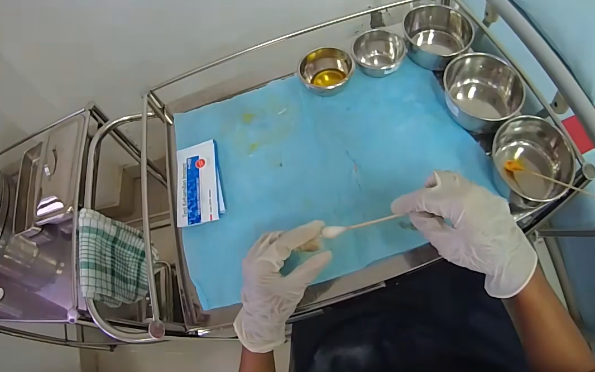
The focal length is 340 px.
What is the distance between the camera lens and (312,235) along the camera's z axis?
36.9 centimetres

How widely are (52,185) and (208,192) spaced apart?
32.4cm

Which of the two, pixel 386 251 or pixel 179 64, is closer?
pixel 386 251

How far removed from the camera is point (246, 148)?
1.647ft

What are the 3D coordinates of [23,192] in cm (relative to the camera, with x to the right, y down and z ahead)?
(-60.7, 4.3, 58.4)

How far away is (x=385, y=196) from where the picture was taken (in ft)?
1.400

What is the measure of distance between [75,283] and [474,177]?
0.592 metres

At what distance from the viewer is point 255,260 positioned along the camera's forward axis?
35.2cm

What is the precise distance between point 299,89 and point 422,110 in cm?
19.6

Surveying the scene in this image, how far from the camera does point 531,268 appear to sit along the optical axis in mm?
260

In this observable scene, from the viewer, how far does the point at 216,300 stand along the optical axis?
41.8cm

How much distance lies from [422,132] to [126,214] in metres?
1.428

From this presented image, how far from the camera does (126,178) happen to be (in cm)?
143.5

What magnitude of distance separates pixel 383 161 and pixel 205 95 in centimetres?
34.3

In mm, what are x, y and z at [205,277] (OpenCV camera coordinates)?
(-120, 124, 433)

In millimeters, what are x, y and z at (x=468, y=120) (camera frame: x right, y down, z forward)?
(235, -84, 422)

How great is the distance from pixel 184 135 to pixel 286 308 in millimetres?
333

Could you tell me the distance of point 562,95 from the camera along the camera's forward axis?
41.5 cm

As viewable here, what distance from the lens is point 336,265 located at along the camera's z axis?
16.13 inches
